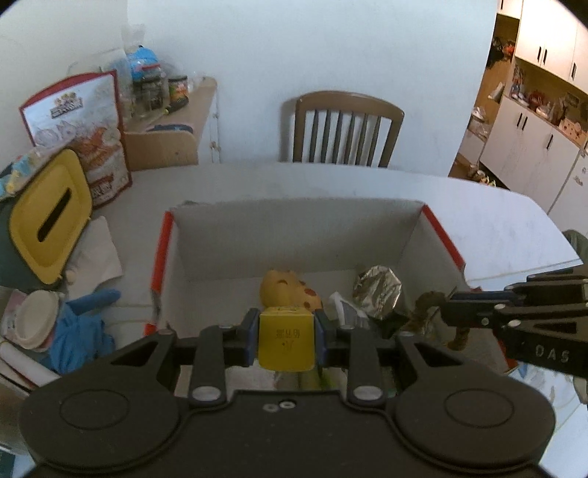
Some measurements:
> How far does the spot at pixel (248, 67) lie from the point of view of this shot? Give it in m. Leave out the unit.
0.865
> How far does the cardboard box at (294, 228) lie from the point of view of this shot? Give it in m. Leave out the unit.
0.283
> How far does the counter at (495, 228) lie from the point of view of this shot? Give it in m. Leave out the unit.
0.460
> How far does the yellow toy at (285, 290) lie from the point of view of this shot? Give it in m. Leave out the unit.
0.258
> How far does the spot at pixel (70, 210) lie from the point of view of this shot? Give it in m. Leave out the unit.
0.293
